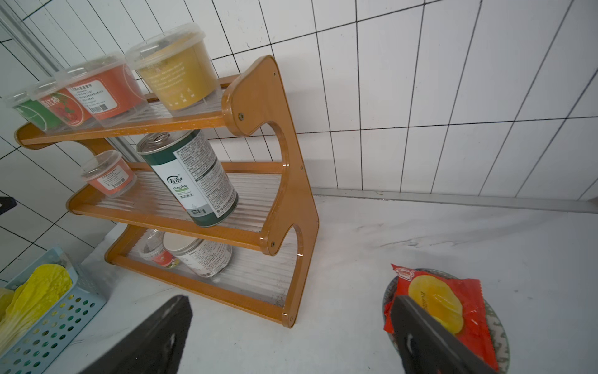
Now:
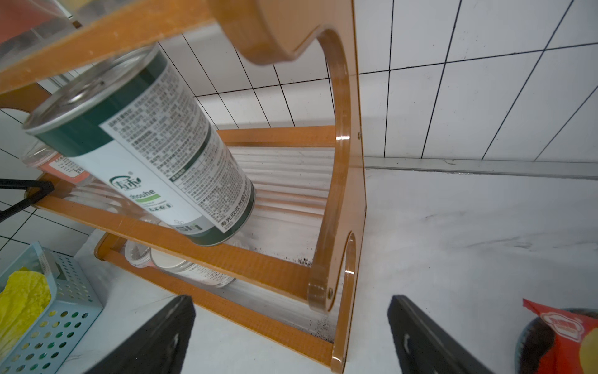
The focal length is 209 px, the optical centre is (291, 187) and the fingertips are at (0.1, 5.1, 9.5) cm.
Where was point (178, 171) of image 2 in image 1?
[199, 176]
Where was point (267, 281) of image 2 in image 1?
[240, 240]
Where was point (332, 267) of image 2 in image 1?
[273, 230]
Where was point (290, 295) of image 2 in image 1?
[251, 245]
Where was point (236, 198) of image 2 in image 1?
[227, 197]
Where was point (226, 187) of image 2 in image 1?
[222, 189]
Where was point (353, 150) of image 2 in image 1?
[292, 174]
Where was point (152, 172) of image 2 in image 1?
[188, 175]
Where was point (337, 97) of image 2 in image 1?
[281, 146]
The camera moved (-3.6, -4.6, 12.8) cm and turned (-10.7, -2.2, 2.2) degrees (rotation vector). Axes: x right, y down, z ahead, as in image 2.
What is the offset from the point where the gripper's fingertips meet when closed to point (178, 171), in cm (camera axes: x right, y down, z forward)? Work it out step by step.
Same point in image 1: (199, 176)
Lens distortion: small
With the camera's turn undone = (199, 176) rotated by (10.7, 2.2, -2.2) degrees = (205, 140)
Shift in y = 140 − 171 = -31 px
Pixels from centre = 140 − 187 = -47 px
Depth = (focal length × move down − pixels from centre × move ahead) / shift = (209 × (-4.6) − (-47) × 12.8) / (-31) = (-961.4 − (-601.6)) / (-31) = -359.8 / (-31) = 11.6 cm
Right of the camera = (x − centre x) × depth / focal length = (178 − 291) × 11.6 / 209 = -6.3 cm
Down from the camera = (y − centre y) × depth / focal length = (171 − 187) × 11.6 / 209 = -0.9 cm
Offset = (right, down, depth) − fingertips = (-6.3, -0.9, 11.6) − (0.1, 5.1, 9.5) = (-6.4, -6.0, 2.1) cm
Would the fingertips close on that exact spot? no
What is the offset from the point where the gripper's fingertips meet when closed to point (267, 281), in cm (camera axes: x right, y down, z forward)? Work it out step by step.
Same point in image 1: (240, 240)
Lens distortion: small
With the camera's turn undone = (240, 240) rotated by (10.7, 2.2, -2.2) degrees = (251, 201)
Shift in y = 201 − 281 = -80 px
Pixels from centre = 201 − 187 = 14 px
Depth = (focal length × move down − pixels from centre × move ahead) / shift = (209 × (-4.6) − 14 × 12.8) / (-80) = (-961.4 − 179.2) / (-80) = -1140.6 / (-80) = 14.3 cm
Right of the camera ≈ -1.6 cm
Down from the camera ≈ 6.0 cm
Offset = (right, down, depth) − fingertips = (-1.6, 6.0, 14.3) − (0.1, 5.1, 9.5) = (-1.7, 0.9, 4.8) cm
Would the fingertips close on that exact spot? no
